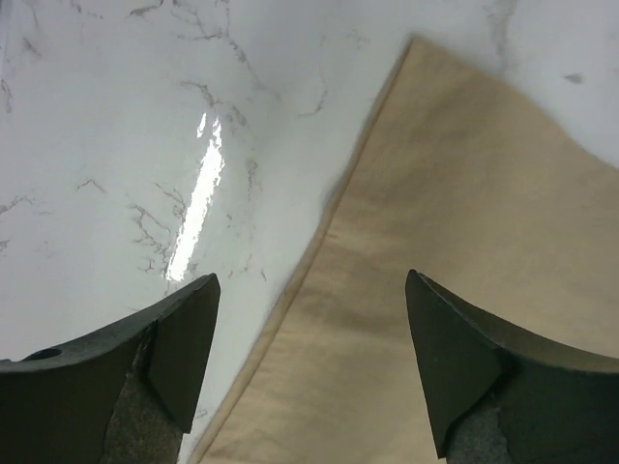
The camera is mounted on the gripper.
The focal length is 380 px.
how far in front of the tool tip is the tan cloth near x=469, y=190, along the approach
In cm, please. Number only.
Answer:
9.3
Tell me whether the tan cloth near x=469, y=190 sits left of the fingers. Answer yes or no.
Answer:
No.
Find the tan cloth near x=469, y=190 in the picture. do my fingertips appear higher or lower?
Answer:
Lower.
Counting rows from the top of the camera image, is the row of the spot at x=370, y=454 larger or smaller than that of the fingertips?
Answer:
Larger.
